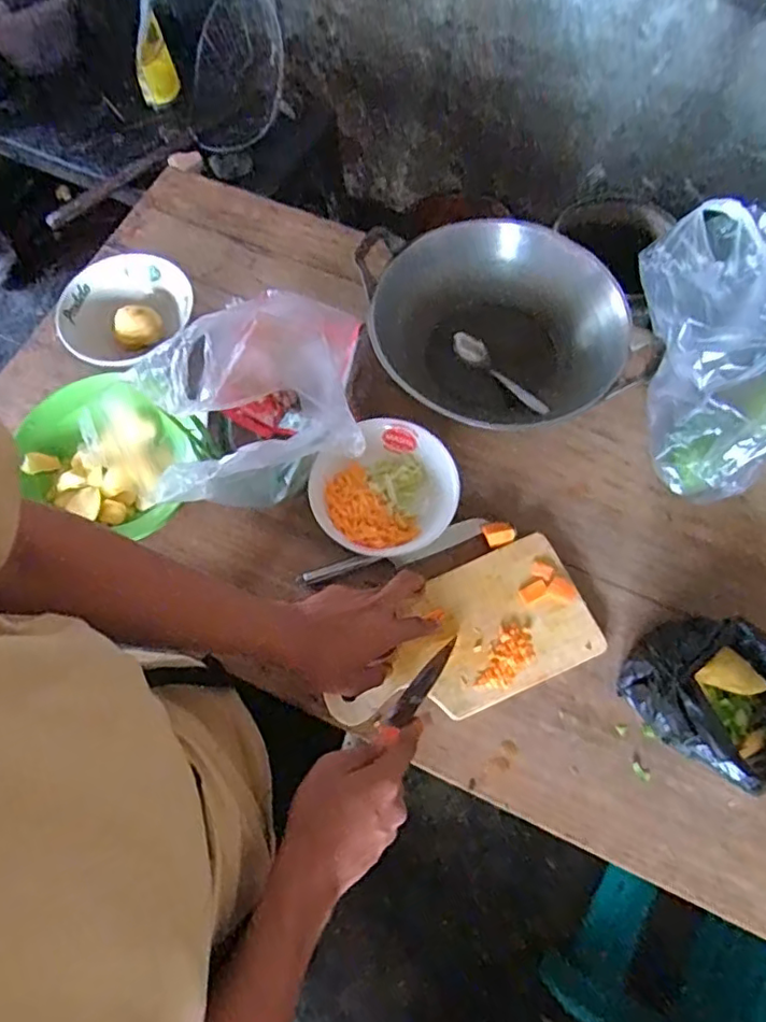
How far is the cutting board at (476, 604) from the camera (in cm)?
65.0
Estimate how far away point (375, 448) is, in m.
0.662
